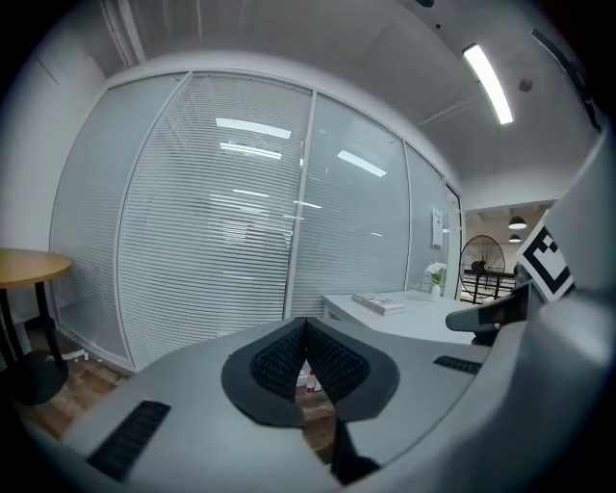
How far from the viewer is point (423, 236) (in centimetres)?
127.2

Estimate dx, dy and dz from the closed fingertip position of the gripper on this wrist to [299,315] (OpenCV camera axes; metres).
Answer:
(-0.045, 0.353, 0.730)

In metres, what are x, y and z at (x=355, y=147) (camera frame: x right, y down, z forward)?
(0.391, -0.798, 0.978)

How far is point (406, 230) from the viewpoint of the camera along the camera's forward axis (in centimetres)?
116.2

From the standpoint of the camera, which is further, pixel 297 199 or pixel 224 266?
pixel 297 199

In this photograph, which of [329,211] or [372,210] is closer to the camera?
[329,211]

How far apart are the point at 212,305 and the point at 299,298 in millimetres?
494

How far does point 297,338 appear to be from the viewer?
0.095 meters

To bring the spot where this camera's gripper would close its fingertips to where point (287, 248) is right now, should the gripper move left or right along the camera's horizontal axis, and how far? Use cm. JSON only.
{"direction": "left", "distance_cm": 11.4}

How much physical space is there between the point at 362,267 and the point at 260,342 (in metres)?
1.012

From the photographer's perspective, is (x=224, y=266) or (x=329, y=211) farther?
(x=329, y=211)

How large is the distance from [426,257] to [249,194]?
5.766 ft

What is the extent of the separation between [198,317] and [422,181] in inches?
90.86

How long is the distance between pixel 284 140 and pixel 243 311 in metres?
1.066

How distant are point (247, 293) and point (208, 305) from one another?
0.750ft

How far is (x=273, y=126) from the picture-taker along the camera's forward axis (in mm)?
772

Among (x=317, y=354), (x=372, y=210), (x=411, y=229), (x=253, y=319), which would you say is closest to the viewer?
(x=317, y=354)

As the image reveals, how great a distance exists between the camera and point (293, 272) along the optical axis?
2.639ft

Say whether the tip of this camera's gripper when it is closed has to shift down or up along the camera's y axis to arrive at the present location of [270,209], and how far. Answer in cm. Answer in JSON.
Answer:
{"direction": "up", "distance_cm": 27.4}

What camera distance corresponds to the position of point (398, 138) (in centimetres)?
119.1

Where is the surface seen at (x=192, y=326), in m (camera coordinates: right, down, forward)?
(-0.623, 0.431, 0.626)

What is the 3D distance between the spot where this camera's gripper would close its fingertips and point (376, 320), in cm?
56.5

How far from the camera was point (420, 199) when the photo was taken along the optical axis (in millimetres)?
1266

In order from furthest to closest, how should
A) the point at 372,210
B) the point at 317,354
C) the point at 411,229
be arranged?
the point at 411,229 → the point at 372,210 → the point at 317,354

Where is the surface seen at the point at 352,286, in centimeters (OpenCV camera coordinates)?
(32.4, 26.1, 96.3)

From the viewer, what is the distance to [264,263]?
774 mm

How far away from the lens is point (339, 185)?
3.031ft
